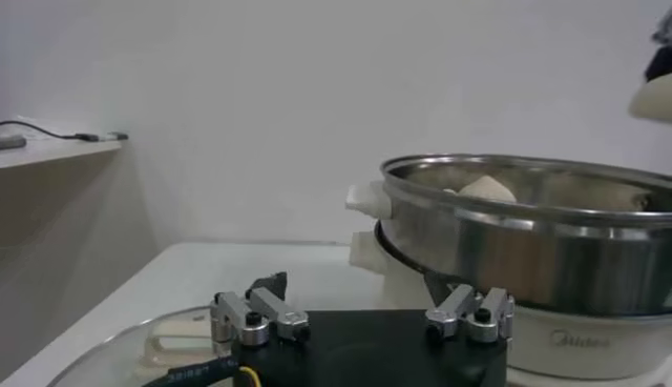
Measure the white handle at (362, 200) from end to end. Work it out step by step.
Physical size ≈ 4.5 cm
Edge pixels: (345, 200), (390, 200)
Apparent size = 390 - 345 = 45 px
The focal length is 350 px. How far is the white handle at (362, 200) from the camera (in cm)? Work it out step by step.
Depth = focal length × physical size / apparent size = 350 × 4.5 / 45 = 35.0 cm
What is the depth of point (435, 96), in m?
0.665
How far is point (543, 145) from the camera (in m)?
0.681
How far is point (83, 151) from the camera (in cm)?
61.6
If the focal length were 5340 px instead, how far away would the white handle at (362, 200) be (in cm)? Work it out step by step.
Depth = focal length × physical size / apparent size = 5340 × 4.5 / 45 = 534.0 cm
